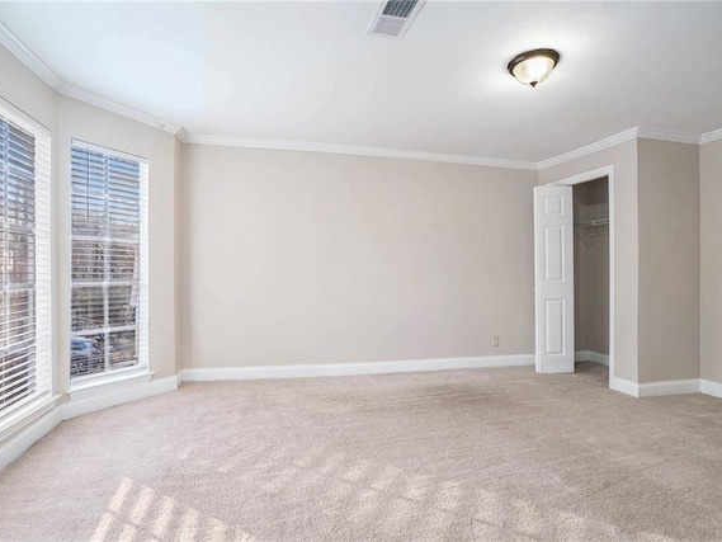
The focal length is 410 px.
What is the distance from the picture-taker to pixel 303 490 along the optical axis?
2.18 metres

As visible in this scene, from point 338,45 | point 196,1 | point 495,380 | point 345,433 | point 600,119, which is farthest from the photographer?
point 495,380

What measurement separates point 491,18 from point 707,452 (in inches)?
120

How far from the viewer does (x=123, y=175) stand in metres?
3.57

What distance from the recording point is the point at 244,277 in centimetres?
433

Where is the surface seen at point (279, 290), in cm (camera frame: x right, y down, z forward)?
(-89, 21, 442)

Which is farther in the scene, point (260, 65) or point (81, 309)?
point (81, 309)

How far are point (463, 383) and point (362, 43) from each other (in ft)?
10.8

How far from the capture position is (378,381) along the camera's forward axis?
4327 mm

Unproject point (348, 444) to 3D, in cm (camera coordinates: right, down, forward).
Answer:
(-9, 118, 277)

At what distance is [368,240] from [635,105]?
8.90ft

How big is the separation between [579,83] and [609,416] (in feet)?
8.56

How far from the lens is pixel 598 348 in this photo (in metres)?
5.34

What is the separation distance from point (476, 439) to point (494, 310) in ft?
8.02

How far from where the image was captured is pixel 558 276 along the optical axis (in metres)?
4.81

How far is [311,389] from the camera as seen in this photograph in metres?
4.03

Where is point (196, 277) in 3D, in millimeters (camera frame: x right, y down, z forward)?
(-1720, 66, 4210)

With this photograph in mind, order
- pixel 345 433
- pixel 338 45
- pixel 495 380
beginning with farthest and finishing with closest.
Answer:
pixel 495 380 → pixel 345 433 → pixel 338 45

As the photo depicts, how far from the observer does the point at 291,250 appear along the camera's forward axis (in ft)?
14.6

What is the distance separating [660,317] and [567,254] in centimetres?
115

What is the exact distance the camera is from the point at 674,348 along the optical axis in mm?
4048

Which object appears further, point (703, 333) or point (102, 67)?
point (703, 333)

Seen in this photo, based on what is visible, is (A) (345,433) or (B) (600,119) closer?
(A) (345,433)
